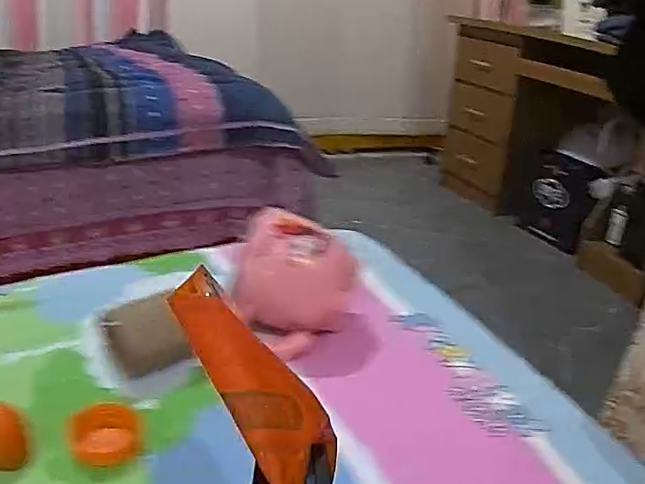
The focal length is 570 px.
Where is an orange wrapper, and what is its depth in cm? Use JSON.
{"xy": [281, 422], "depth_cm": 10.5}
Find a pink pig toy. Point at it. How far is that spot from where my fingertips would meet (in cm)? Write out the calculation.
Where the fingertips would meet: pixel (288, 472), depth: about 13.1 cm
Pink pig toy: pixel (297, 273), depth: about 35.3 cm
Forward = object depth - fingertip depth = 35.3 - 13.1 = 22.2 cm
Right of the fingertips: about 0.5 cm
Down from the fingertips: about -6.7 cm
Distance = sqrt(forward^2 + right^2 + down^2) = sqrt(22.2^2 + 0.5^2 + (-6.7)^2) = 23.2 cm
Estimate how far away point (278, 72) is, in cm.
237.2
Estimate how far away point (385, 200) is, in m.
2.107
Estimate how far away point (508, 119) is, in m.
1.868
